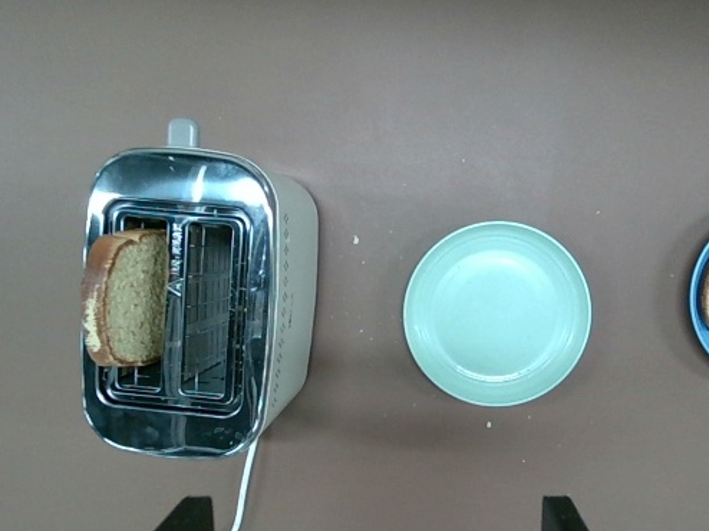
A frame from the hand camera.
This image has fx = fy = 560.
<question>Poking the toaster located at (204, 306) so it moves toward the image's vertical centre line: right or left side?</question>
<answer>left</answer>
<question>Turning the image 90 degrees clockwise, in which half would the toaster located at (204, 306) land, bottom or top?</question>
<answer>top</answer>
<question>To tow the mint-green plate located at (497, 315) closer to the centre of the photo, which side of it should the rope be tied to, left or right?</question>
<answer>left</answer>
